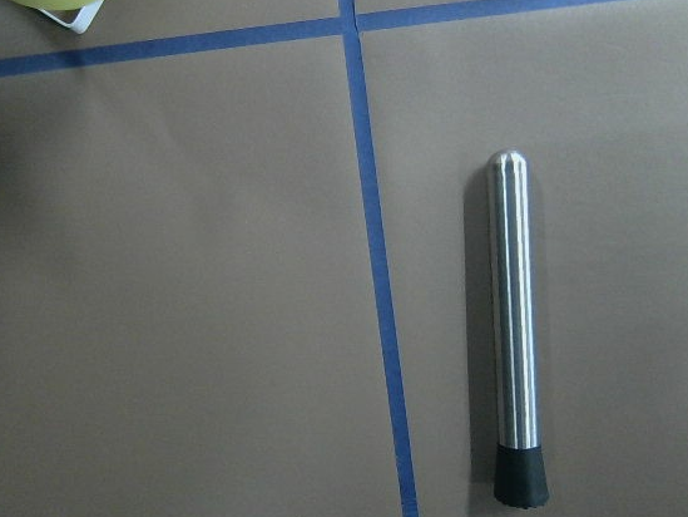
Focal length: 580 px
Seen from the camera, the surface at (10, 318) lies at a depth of three hundred forty-four millimetres.
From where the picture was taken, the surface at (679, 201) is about three hundred fifty-four millimetres away.
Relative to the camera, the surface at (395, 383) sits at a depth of three hundred fifty-six millimetres.
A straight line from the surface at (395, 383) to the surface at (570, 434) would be one hundred sixteen millimetres long.
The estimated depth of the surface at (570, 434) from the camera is three hundred sixty-four millimetres.
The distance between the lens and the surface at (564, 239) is three hundred fifty-three millimetres.
